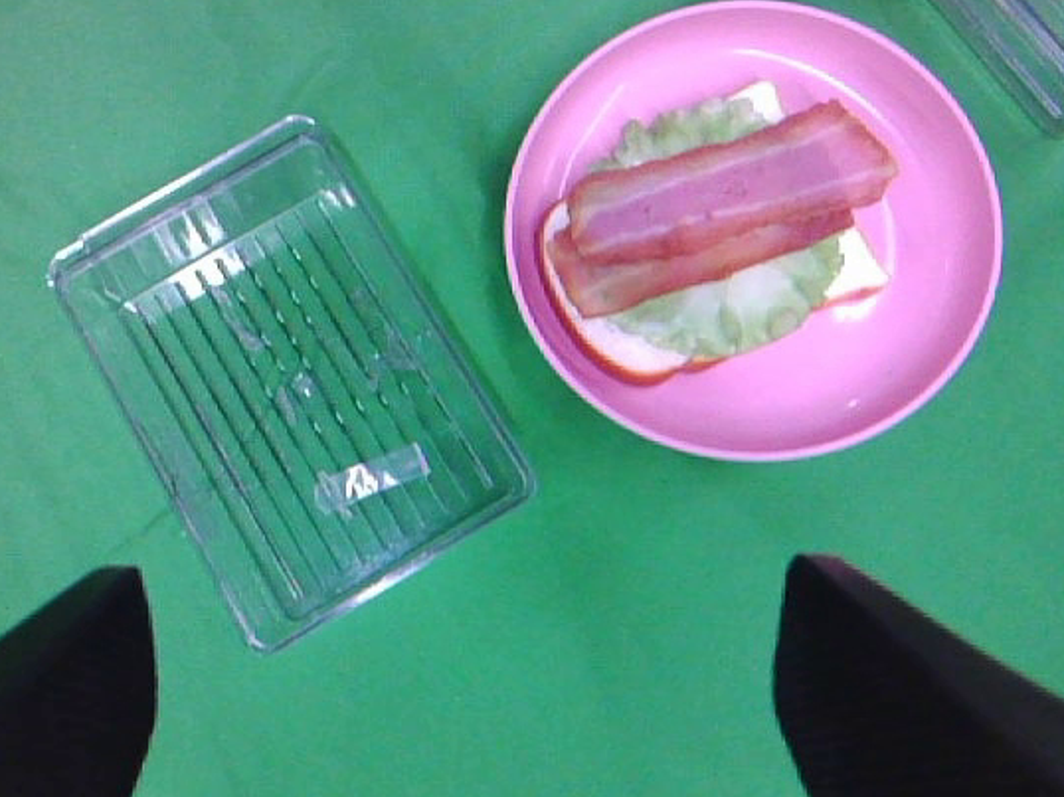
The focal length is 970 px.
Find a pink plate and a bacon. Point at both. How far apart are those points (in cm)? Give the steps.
Pink plate: pixel (809, 396), depth ≈ 43.3 cm
Bacon: pixel (813, 165), depth ≈ 41.7 cm
Offset across the image ≈ 9.9 cm
Depth offset = 43.3 - 41.7 = 1.6 cm
Distance = √(offset across the image² + depth offset²) = √(9.9² + 1.6²) = 10.0 cm
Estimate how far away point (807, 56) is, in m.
0.445
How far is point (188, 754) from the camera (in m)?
0.428
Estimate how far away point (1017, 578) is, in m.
0.422
